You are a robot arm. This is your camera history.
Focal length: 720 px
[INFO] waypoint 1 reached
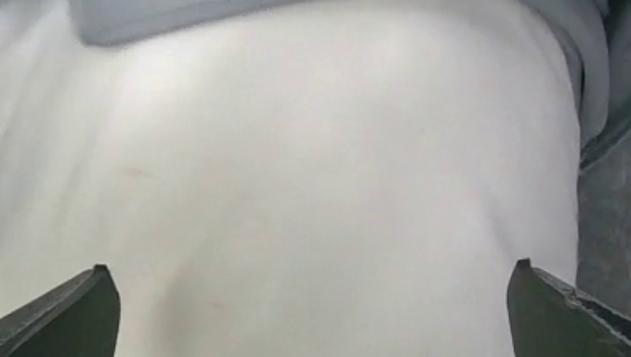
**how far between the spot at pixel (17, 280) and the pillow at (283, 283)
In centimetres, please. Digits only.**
7.5

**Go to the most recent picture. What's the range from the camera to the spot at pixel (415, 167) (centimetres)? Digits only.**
20.0

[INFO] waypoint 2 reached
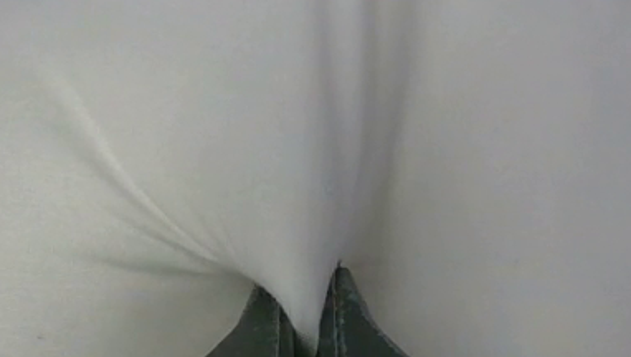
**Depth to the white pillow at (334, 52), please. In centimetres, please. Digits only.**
15.8

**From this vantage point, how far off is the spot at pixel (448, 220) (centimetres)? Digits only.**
16.3

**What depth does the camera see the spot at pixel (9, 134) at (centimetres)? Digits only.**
14.7

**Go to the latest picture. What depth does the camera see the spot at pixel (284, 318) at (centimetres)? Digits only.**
11.0

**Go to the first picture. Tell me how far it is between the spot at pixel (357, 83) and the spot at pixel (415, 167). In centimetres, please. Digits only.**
3.0

